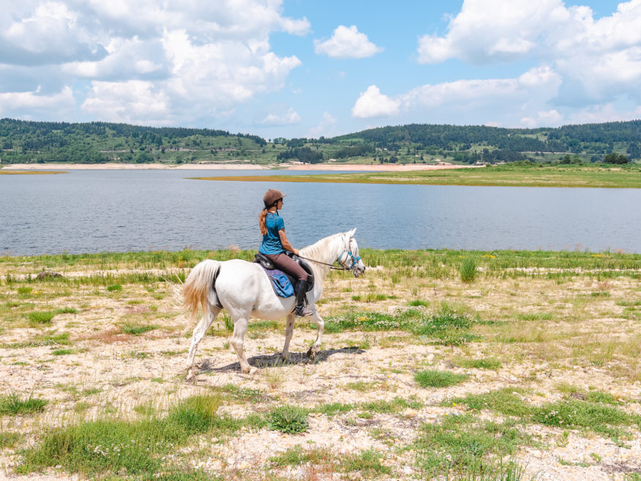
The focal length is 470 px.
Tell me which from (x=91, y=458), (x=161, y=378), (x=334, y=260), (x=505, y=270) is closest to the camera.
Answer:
(x=91, y=458)

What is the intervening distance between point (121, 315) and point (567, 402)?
42.2 ft

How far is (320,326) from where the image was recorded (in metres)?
11.2

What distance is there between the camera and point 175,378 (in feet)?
31.3

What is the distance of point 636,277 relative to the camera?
23.3 metres

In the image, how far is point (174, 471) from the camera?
588 cm

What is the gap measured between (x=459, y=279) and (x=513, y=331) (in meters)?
9.73

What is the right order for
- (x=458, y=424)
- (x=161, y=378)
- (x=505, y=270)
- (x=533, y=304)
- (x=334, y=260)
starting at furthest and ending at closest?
(x=505, y=270) > (x=533, y=304) > (x=334, y=260) > (x=161, y=378) > (x=458, y=424)

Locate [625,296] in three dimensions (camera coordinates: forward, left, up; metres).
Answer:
(18.88, -11.82, -2.16)

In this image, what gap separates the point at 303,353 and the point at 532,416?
5411 millimetres

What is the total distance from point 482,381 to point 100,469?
7.14 meters

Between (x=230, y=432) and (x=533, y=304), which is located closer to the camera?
(x=230, y=432)

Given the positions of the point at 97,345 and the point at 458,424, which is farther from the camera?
the point at 97,345

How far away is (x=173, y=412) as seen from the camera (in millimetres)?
7304

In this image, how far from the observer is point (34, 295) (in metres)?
17.9

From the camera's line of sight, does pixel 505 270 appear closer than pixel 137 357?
No

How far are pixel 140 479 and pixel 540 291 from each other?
18513mm

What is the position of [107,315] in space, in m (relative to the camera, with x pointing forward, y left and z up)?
(15.25, 7.05, -2.47)

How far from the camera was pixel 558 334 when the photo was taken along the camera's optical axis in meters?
13.0

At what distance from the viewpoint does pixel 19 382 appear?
8.94 metres

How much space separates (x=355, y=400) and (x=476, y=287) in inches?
554

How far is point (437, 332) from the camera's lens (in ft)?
43.9

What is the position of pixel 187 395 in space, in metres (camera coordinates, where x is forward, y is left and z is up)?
(8.45, 2.41, -2.82)
